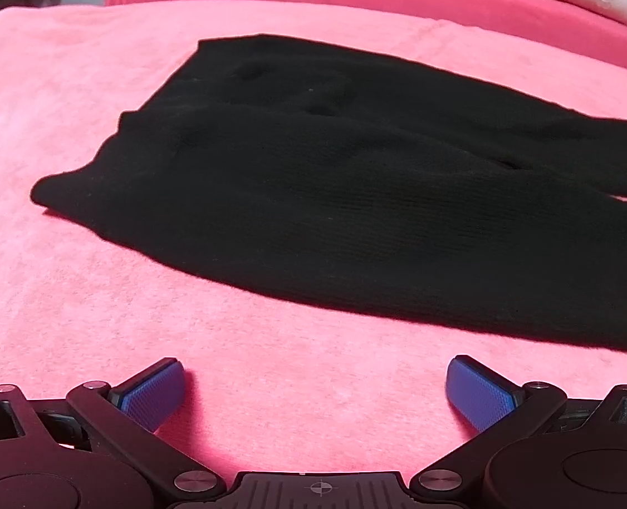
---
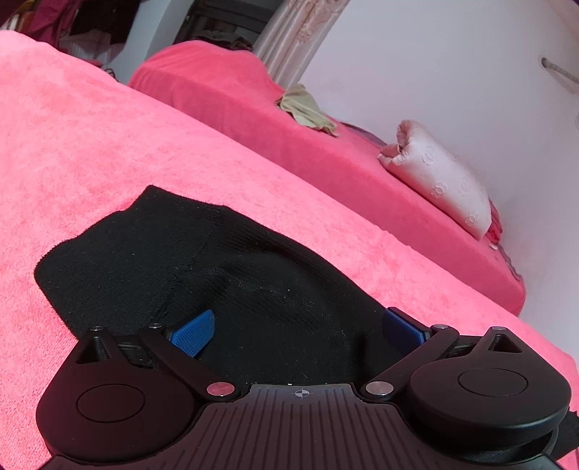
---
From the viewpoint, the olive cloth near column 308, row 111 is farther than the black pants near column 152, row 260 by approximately 71.2 centimetres.
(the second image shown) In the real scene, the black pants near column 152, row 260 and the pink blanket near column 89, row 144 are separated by 17.2 centimetres, point to point.
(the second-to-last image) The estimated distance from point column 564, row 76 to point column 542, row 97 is 9.3 centimetres.
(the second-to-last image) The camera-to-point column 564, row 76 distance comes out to 37.5 centimetres.
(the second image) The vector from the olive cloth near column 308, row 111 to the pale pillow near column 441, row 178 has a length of 51.1 centimetres.
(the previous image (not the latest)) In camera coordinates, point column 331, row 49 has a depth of 34.4 centimetres.
